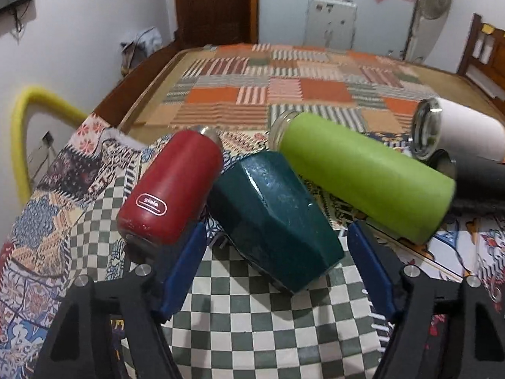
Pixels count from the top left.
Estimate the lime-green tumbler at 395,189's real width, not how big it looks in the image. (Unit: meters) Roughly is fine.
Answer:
0.06 m
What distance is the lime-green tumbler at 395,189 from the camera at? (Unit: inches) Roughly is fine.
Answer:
6 in
